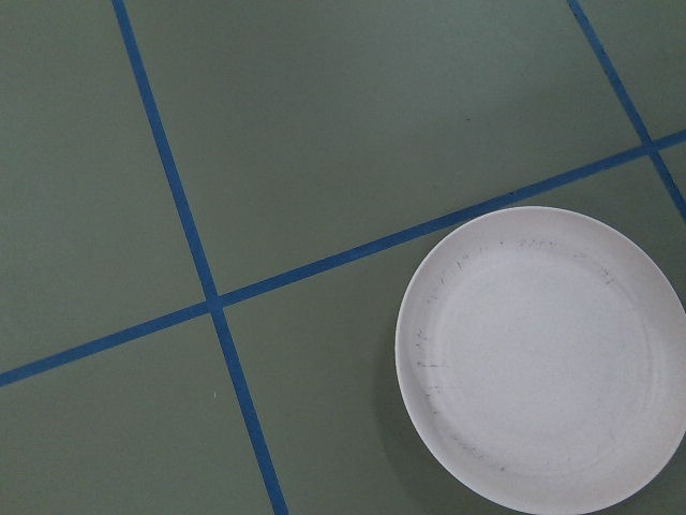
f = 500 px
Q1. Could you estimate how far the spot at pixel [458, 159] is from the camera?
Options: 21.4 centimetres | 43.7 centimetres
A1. 43.7 centimetres

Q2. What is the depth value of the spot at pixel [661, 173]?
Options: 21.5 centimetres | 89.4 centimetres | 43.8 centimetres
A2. 43.8 centimetres

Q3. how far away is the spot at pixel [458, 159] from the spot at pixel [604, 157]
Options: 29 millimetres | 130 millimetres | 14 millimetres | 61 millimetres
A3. 130 millimetres

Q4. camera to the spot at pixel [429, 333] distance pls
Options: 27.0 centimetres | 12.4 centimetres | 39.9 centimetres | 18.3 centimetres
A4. 39.9 centimetres

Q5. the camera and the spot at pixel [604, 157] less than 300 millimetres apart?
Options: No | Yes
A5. No

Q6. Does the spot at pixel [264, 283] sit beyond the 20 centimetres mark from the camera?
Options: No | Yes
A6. Yes

